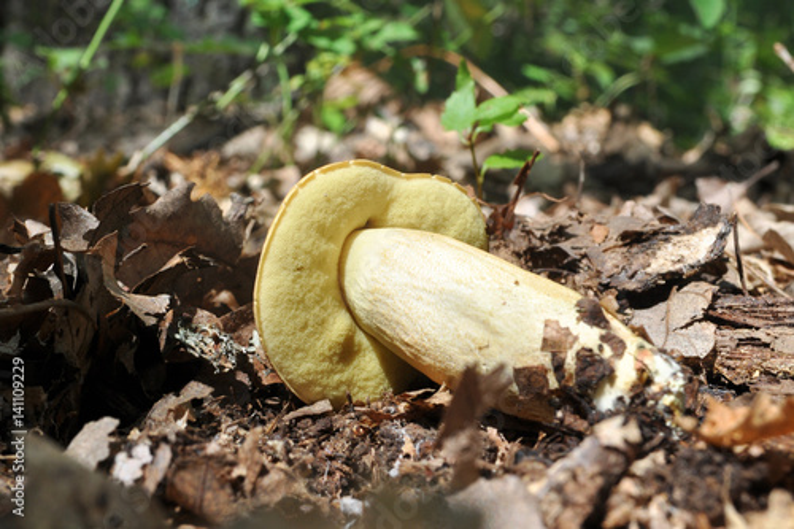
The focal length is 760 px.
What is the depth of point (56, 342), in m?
0.20
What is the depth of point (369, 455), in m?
0.20
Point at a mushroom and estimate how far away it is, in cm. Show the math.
Pixel: (426, 301)
Endpoints: (264, 247), (683, 383)
Apparent size = sqrt((683 - 264)^2 + (383 - 247)^2) = 441 px
True size: about 11.9 cm
Depth = focal length * true size / apparent size = 760 * 11.9 / 441 = 20.5 cm
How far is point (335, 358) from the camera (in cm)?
21.7
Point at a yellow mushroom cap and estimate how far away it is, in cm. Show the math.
Pixel: (315, 272)
Endpoints: (289, 386), (394, 170)
Apparent size = sqrt((394 - 289)^2 + (386 - 170)^2) = 240 px
True size: about 6.7 cm
Depth = focal length * true size / apparent size = 760 * 6.7 / 240 = 21.2 cm
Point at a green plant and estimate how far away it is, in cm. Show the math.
Pixel: (481, 123)
Endpoints: (458, 69), (504, 167)
Apparent size = sqrt((504 - 458)^2 + (167 - 69)^2) = 108 px
True size: about 3.6 cm
Depth = focal length * true size / apparent size = 760 * 3.6 / 108 = 25.3 cm
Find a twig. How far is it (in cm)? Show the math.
Pixel: (483, 83)
Endpoints: (408, 46), (559, 146)
Apparent size = sqrt((559 - 408)^2 + (146 - 46)^2) = 181 px
True size: about 9.0 cm
Depth = focal length * true size / apparent size = 760 * 9.0 / 181 = 37.8 cm
